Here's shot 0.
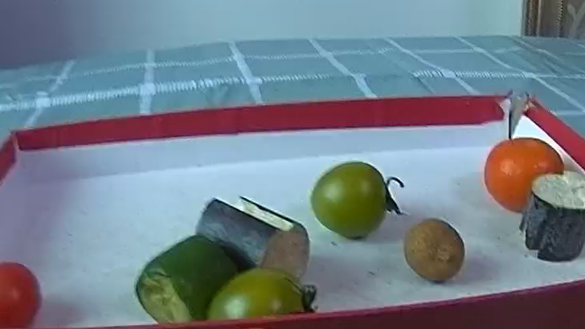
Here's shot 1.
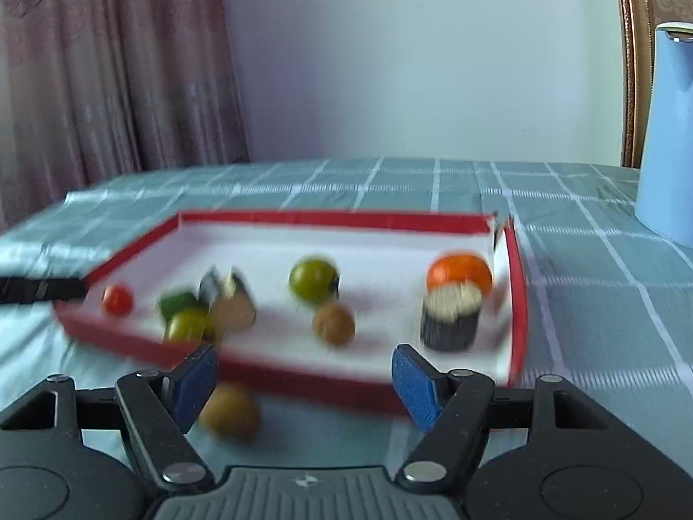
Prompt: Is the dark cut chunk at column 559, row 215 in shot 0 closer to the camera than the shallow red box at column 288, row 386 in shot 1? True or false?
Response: false

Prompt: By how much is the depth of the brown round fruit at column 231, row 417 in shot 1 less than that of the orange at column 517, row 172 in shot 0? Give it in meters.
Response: 0.101 meters

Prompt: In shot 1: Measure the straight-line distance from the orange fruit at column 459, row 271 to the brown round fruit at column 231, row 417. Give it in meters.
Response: approximately 0.163 meters

